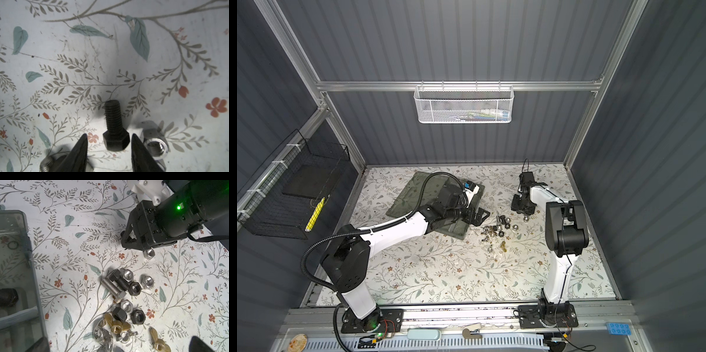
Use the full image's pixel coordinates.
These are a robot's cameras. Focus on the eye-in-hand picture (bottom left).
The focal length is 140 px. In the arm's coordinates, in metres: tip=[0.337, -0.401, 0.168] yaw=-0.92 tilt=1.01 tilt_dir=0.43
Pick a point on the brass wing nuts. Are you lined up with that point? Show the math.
Brass wing nuts: at (160, 342)
Spot straight below the gripper: (85, 348)
Error right in the picture ≈ 0.127 m
Error up in the picture ≈ 0.008 m
Picture right, in the arm's axes = (cos(yaw), sin(yaw)) = (cos(-0.92), sin(-0.92)) = (0.606, -0.796)
Picture up, in the arm's axes = (-sin(yaw), cos(yaw)) = (0.796, 0.606)
Move = error right × picture right + error up × picture up = 0.127 × (0.606, -0.796) + 0.008 × (0.796, 0.606) = (0.083, -0.096) m
Target = tip + move = (0.337, -0.401) + (0.083, -0.096) = (0.420, -0.497) m
Length of the move = √(0.083² + (-0.096)²) = 0.127 m
Lined up (within 0.02 m)? 0.127 ≥ 0.02, so no
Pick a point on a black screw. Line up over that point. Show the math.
Black screw: at (0, 296)
Spot straight below the gripper: (85, 348)
Error right in the picture ≈ -0.119 m
Error up in the picture ≈ 0.054 m
Picture right, in the arm's axes = (cos(yaw), sin(yaw)) = (cos(-0.92), sin(-0.92)) = (0.606, -0.796)
Picture up, in the arm's axes = (-sin(yaw), cos(yaw)) = (0.796, 0.606)
Move = error right × picture right + error up × picture up = -0.119 × (0.606, -0.796) + 0.054 × (0.796, 0.606) = (-0.029, 0.127) m
Target = tip + move = (0.337, -0.401) + (-0.029, 0.127) = (0.308, -0.274) m
Length of the move = √((-0.029)² + 0.127²) = 0.130 m
Lined up before the move (within 0.02 m)? 0.130 ≥ 0.02, so no
